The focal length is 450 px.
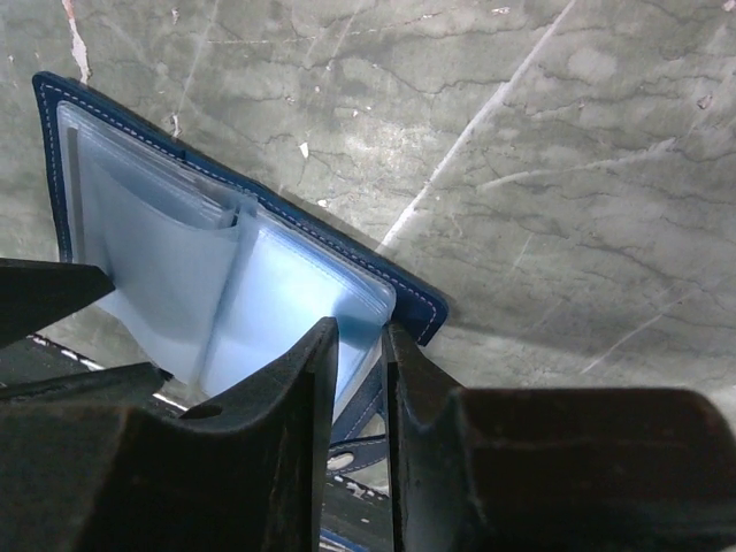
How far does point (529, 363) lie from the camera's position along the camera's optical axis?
153 mm

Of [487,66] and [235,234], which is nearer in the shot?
[487,66]

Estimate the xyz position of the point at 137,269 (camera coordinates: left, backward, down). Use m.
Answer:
(0.097, -0.183, -0.001)

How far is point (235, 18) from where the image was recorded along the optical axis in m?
0.124

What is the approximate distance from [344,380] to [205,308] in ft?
0.203

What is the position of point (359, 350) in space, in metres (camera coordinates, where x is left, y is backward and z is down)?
(0.006, -0.159, 0.027)

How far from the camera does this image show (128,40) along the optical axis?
0.457 feet

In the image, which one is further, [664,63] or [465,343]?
[465,343]

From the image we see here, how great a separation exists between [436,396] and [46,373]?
0.296 meters

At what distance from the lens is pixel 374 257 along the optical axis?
150 millimetres

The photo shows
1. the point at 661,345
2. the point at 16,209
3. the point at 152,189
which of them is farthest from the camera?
the point at 16,209

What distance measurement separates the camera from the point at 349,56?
0.120 m

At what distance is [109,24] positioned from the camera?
0.454ft

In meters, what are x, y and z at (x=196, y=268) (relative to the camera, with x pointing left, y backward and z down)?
(0.067, -0.167, -0.002)

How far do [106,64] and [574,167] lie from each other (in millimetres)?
149

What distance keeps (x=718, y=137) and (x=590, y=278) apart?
0.150 feet

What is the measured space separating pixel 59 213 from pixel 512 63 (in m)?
0.183

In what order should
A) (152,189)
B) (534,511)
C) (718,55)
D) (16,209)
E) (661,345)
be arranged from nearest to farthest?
(534,511), (718,55), (661,345), (152,189), (16,209)

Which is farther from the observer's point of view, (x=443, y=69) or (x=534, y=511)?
(x=443, y=69)

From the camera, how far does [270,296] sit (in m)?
0.162

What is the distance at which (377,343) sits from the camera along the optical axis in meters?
0.156

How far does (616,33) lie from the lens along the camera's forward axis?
3.85 inches

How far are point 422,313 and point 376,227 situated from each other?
33 millimetres
